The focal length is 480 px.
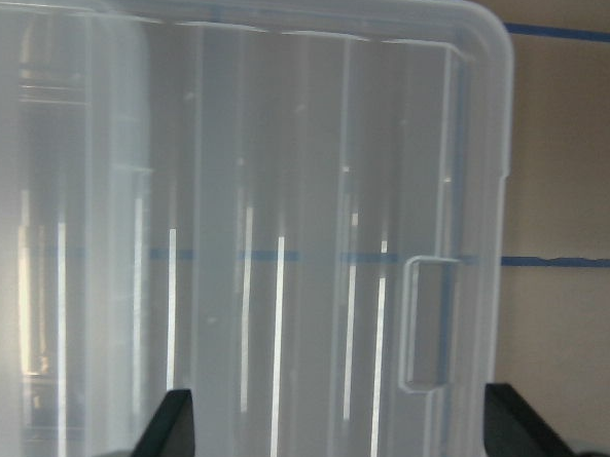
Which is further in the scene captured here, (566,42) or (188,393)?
(566,42)

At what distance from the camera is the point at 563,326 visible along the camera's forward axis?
51.8 cm

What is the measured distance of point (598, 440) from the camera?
537 millimetres

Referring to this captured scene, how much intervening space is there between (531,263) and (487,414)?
0.406 m

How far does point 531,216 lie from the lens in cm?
50.3

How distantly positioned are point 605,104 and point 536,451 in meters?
0.503

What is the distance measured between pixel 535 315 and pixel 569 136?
7.59 inches

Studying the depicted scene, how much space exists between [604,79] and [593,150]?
0.075 meters

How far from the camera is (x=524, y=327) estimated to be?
512 mm

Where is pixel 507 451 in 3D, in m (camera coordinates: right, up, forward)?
(0.055, -0.060, 0.130)

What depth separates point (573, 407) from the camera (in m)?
0.528

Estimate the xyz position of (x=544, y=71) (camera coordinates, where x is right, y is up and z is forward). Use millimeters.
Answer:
(246, 162, 491)

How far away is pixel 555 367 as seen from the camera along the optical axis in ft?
1.710

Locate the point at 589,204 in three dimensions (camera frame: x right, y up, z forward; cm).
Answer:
(30.3, 2.5, 51.0)

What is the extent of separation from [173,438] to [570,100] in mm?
520

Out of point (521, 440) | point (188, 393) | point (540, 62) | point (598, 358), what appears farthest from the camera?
point (598, 358)

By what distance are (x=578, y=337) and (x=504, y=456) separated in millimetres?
462

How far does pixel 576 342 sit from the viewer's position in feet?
1.713

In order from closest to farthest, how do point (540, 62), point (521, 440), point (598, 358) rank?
point (521, 440)
point (540, 62)
point (598, 358)

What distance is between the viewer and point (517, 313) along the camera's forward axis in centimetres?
51.0

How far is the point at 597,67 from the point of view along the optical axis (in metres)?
0.498

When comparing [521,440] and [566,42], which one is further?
[566,42]
